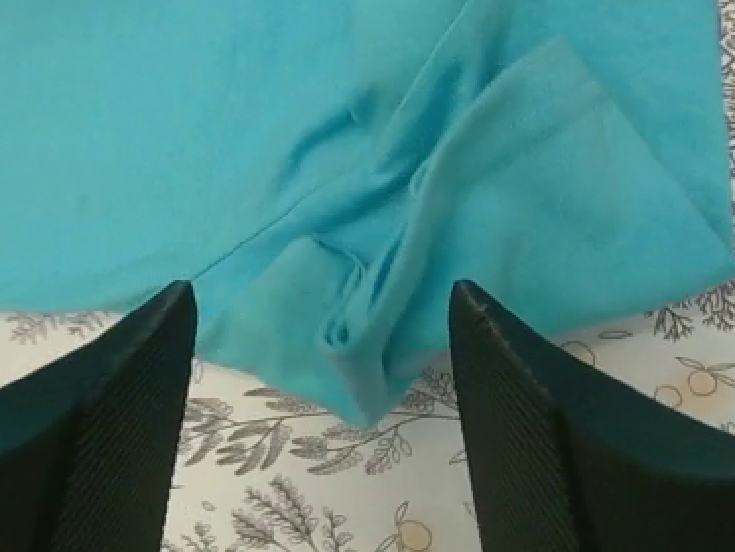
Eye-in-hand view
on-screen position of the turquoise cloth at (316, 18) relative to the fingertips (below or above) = above
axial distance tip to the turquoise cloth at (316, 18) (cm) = 10.4
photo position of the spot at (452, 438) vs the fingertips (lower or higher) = lower
